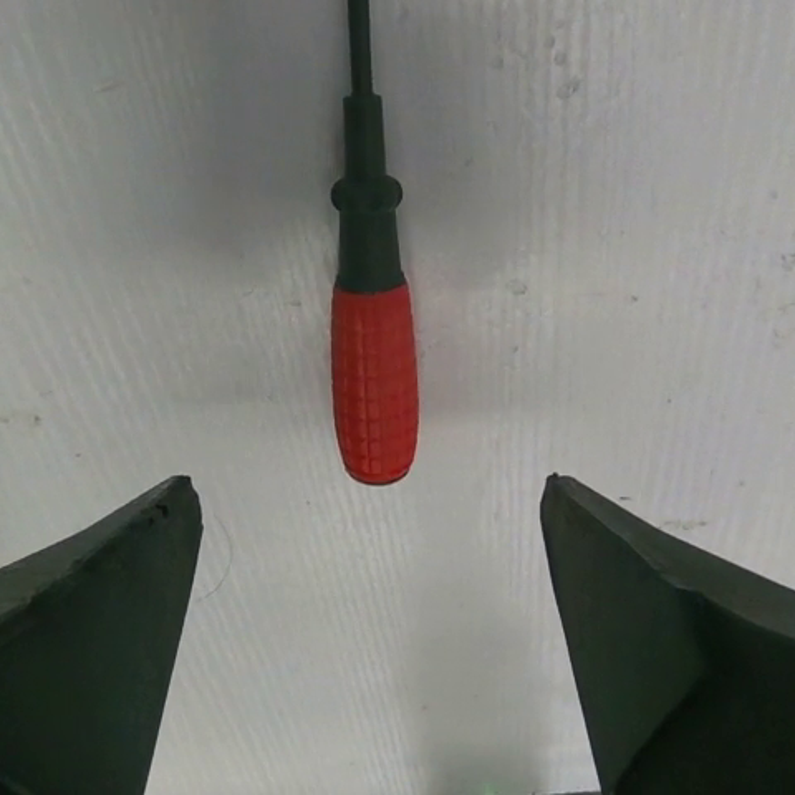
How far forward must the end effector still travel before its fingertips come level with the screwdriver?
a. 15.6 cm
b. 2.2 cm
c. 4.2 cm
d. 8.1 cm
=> c
